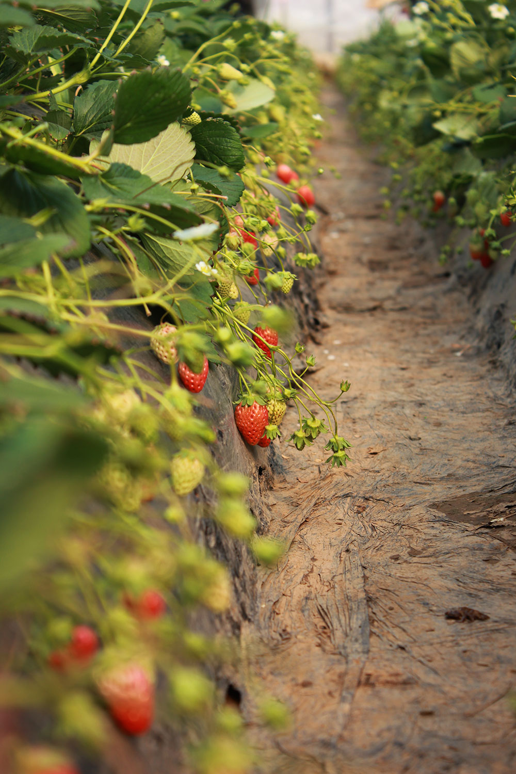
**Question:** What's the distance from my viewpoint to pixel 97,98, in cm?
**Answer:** Approx. 78.7 cm

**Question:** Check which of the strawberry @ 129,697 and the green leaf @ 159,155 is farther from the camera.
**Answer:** The green leaf

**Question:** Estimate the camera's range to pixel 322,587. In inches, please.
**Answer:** Approx. 30.8 in

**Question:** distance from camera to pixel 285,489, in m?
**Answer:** Approx. 0.935 m

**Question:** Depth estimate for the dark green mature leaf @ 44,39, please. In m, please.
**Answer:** Approx. 0.753 m

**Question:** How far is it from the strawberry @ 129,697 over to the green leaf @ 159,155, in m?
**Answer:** Approx. 0.449 m

